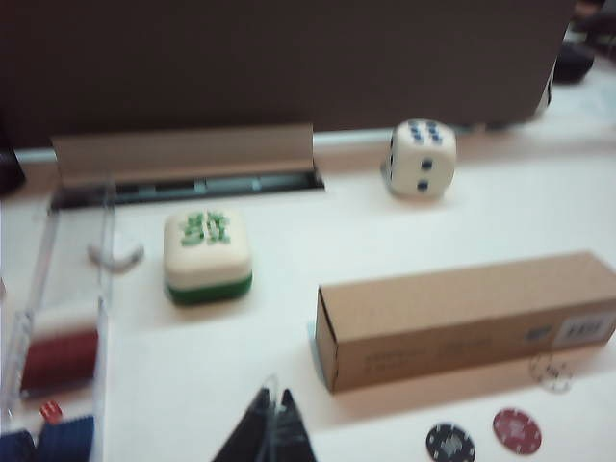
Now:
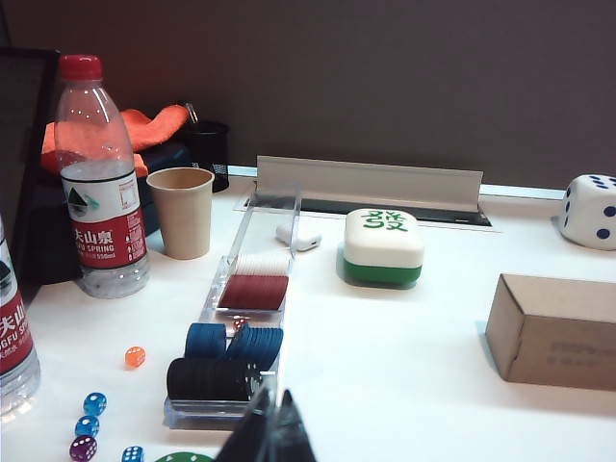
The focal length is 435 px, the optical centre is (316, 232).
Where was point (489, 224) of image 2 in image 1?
[323, 186]
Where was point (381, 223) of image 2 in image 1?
[201, 235]
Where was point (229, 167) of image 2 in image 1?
[18, 155]
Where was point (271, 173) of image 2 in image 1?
[75, 158]
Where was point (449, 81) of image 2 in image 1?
[261, 30]
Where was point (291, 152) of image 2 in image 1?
[94, 127]
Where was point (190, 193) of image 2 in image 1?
out of view
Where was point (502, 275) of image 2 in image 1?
[320, 289]
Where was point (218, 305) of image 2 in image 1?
[21, 389]
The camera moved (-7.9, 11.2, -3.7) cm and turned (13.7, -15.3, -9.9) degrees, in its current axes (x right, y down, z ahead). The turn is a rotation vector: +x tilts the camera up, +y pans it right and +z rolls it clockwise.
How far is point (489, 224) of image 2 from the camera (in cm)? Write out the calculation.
Match in image 1: (323, 186)
Lens distortion: small
With the camera's turn undone = (323, 186) rotated by (-13.7, 15.3, 9.9) degrees = (442, 303)
Disparity in y = 303 − 224 = 79 px
Pixels from centre = 303 − 232 = 71 px
Depth = (focal length × move down − pixels from centre × move ahead) ÷ disparity = (435 × 11.2 − 71 × (-3.7)) ÷ 79 = (4872 − (-262.7)) ÷ 79 = 5134.7 ÷ 79 = 65.0 cm
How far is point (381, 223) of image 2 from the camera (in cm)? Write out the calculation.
Match in image 1: (201, 235)
Lens distortion: small
With the camera's turn undone = (201, 235) rotated by (-13.7, 15.3, 9.9) degrees = (310, 329)
Disparity in y = 329 − 223 = 106 px
Pixels from centre = 329 − 232 = 97 px
Depth = (focal length × move down − pixels from centre × move ahead) ÷ disparity = (435 × 11.2 − 97 × (-3.7)) ÷ 106 = (4872 − (-358.9)) ÷ 106 = 5230.9 ÷ 106 = 49.3 cm
